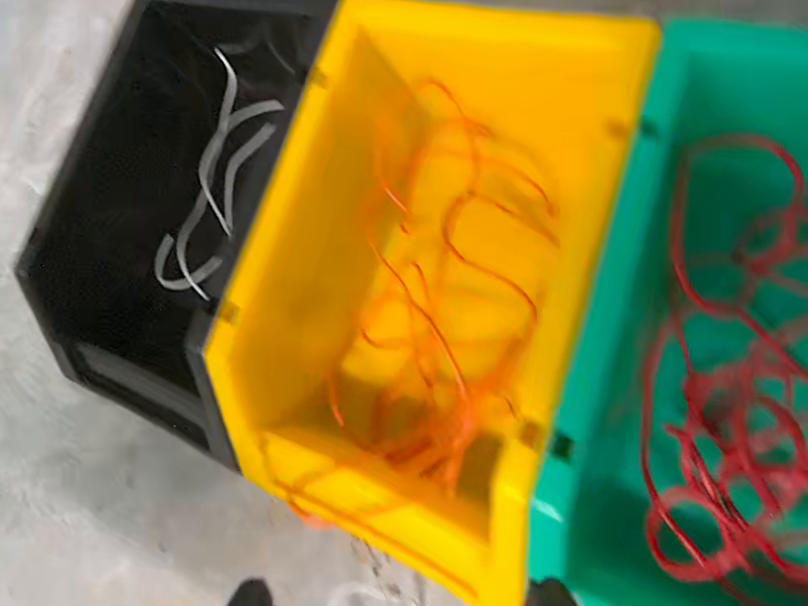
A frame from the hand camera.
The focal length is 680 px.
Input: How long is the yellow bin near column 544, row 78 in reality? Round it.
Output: My estimate is 18 cm.
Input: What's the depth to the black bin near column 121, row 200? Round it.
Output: The depth is 33 cm.
